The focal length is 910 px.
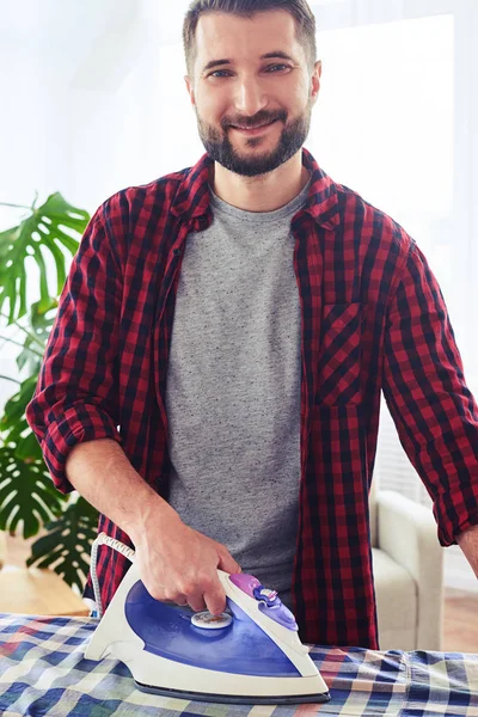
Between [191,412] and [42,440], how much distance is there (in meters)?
0.21

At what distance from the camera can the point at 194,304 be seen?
1333 millimetres

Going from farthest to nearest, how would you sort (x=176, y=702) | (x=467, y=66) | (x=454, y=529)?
(x=467, y=66) > (x=454, y=529) > (x=176, y=702)

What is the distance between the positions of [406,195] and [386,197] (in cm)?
8

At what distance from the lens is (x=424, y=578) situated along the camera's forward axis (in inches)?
104

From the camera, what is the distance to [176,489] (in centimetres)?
133

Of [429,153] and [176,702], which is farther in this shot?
[429,153]

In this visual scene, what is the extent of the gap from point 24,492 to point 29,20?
7.88 feet

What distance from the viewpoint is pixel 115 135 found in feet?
13.8

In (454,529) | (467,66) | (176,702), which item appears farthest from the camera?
(467,66)

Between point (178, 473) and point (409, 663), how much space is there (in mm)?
421

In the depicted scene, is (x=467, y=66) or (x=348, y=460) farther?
(x=467, y=66)

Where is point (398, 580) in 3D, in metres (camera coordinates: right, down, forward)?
(0.46, 0.64, 2.63)

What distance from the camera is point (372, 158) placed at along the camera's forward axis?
350 centimetres

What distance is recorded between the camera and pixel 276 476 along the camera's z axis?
1.30 meters

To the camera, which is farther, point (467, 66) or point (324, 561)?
point (467, 66)

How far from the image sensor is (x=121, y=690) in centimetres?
103

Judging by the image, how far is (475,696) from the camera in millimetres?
1019

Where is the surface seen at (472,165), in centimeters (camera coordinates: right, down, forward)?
(85, -70, 331)

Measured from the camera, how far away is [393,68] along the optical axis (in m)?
3.38

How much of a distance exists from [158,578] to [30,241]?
61.2 inches

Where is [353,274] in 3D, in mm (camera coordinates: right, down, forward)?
(166, -123, 1330)

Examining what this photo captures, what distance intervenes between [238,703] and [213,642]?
0.08 meters
